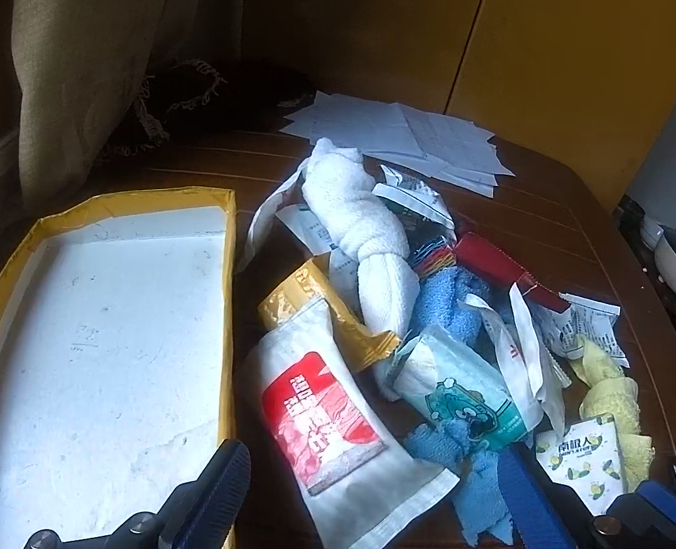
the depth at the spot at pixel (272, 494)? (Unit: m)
0.173 m

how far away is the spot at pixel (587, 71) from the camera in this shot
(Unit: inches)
21.2 in

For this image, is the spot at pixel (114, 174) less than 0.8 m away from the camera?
yes

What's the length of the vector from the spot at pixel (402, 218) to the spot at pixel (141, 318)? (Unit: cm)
18.7 cm

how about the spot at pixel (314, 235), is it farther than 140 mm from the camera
yes

